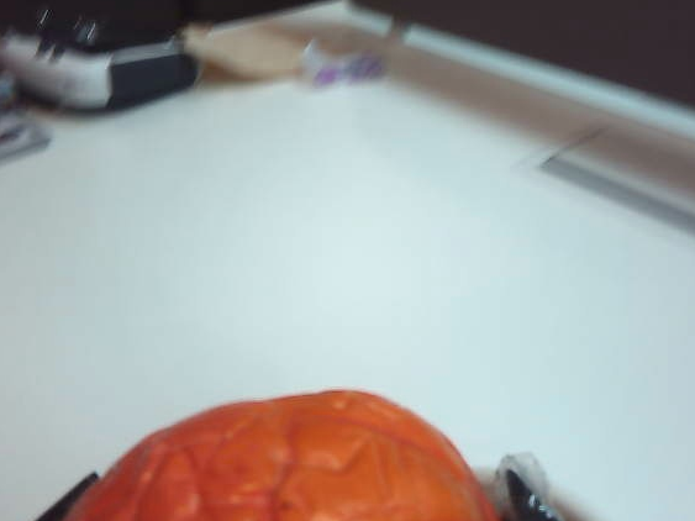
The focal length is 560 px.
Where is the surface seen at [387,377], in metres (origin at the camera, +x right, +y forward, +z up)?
(0.020, 0.284, -0.059)

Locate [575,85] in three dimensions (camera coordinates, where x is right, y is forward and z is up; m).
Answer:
(0.230, 0.565, 0.176)

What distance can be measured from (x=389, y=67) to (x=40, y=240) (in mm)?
421

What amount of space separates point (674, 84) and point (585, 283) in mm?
245

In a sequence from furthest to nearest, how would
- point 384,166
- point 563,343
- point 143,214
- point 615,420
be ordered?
point 384,166
point 143,214
point 563,343
point 615,420

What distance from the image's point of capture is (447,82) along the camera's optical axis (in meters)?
0.609

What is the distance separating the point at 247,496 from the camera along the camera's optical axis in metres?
0.077

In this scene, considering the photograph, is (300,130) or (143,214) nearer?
(143,214)

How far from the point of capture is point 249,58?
660 mm

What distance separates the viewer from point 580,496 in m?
0.230

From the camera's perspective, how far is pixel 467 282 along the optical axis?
0.342 metres

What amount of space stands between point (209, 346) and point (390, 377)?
100mm

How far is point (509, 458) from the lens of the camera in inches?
9.43

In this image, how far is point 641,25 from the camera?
467mm

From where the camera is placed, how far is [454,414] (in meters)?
0.264

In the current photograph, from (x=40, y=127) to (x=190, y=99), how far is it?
143 millimetres

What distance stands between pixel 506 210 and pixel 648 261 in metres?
0.098

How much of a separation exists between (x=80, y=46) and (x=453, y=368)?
476 millimetres

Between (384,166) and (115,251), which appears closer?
(115,251)

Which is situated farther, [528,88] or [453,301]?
[528,88]

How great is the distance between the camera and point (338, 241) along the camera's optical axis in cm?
38.1

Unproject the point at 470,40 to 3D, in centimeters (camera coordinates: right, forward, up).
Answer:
(13.5, 61.4, 24.1)

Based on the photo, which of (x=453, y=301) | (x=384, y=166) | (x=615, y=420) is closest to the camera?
(x=615, y=420)
